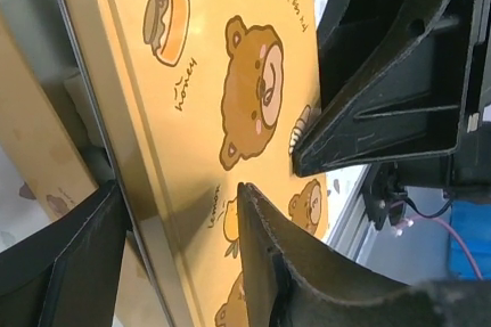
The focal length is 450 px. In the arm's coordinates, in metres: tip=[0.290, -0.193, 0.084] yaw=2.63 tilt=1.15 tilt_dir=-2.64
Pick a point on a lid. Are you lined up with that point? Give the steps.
Lid: at (199, 56)
Going straight down, the gripper lands at: (181, 189)
Offset right in the image: about -0.007 m (measured parallel to the ground, though from here the point appears right of the landing spot)
Offset up in the image: about 0.042 m
Image right, in the arm's axes = (cos(yaw), sin(yaw)) = (cos(2.63), sin(2.63)) = (-0.872, 0.490)
Image up, in the arm's axes = (-sin(yaw), cos(yaw)) = (-0.490, -0.872)
Move = offset right * image right + offset up * image up = -0.007 * (-0.872, 0.490) + 0.042 * (-0.490, -0.872) = (-0.014, -0.040) m
Target = tip + move = (0.290, -0.193) + (-0.014, -0.040) = (0.276, -0.233) m
Length of the move = sqrt((-0.014)^2 + (-0.040)^2) = 0.042 m
Lined up (within 0.02 m)? 0.042 >= 0.02, so no
